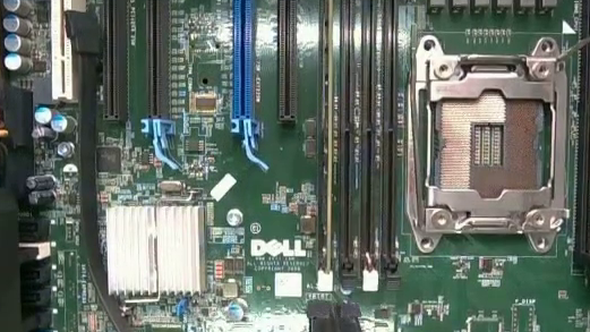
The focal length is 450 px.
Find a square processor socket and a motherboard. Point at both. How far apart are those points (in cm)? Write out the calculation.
Square processor socket: pixel (486, 141), depth: about 21.3 cm
Motherboard: pixel (345, 113), depth: about 21.3 cm
Offset in the image plane: about 6.9 cm
Depth offset = 21.3 - 21.3 = 0.0 cm
Distance = sqrt(offset in the image plane^2 + depth offset^2) = sqrt(6.9^2 + 0.0^2) = 6.9 cm
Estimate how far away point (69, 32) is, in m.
0.192
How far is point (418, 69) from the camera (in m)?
0.212
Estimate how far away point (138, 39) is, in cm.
21.4
